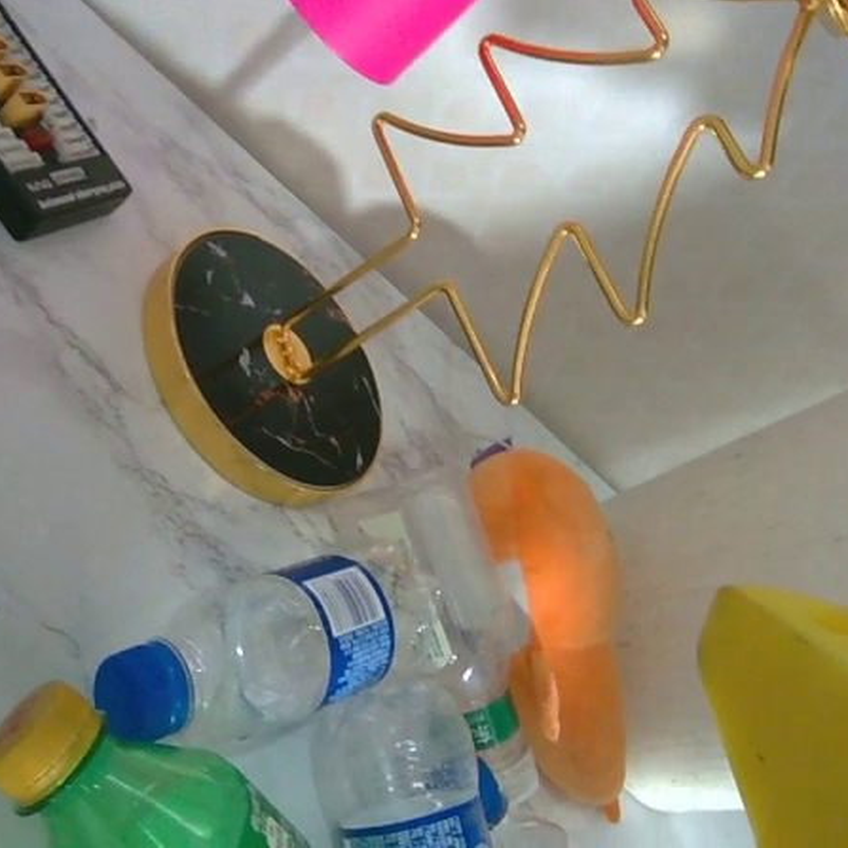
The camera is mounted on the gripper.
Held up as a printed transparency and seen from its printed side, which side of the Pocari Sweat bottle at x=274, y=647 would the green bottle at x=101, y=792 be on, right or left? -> left
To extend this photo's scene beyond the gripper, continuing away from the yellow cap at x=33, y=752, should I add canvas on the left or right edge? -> right
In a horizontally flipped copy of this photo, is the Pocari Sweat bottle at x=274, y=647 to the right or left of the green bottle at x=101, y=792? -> left
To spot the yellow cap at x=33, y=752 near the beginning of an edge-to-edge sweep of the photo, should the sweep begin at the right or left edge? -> left
